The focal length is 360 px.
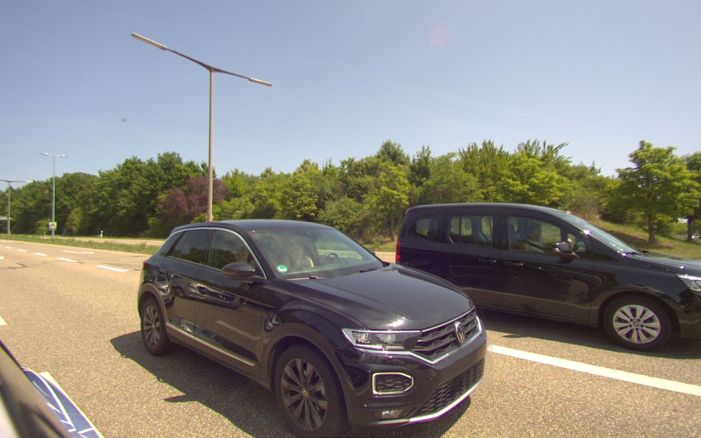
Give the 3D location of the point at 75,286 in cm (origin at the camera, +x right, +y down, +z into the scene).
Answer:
(-676, 167, 913)

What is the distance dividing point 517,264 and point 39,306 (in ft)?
27.7

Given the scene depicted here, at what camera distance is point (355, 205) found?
33093 mm

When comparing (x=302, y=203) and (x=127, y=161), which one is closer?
(x=302, y=203)

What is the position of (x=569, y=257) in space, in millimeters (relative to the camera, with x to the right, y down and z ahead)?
(2896, 493, 4707)

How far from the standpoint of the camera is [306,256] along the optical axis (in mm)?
4377

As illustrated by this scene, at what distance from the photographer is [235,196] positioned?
4874 cm

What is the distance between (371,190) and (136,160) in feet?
160

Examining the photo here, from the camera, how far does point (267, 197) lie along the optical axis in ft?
125

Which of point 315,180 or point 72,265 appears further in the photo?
point 315,180

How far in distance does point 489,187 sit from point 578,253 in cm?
2769

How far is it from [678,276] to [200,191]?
49.5 m

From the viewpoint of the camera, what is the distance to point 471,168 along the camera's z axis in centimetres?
3277

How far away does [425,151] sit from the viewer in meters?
31.8

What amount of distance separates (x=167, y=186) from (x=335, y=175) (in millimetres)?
29634

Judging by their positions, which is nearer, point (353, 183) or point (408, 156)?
point (353, 183)

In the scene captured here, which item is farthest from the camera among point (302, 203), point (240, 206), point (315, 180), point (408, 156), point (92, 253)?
point (240, 206)

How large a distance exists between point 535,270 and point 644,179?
26707 mm

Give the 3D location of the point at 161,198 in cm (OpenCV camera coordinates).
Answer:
(-2697, -272, 5341)

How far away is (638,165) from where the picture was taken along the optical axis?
25.8 metres

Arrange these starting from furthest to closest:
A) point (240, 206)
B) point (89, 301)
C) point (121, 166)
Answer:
point (121, 166)
point (240, 206)
point (89, 301)

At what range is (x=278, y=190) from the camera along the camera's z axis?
40.0 metres

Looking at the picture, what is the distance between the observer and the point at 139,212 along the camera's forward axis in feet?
192
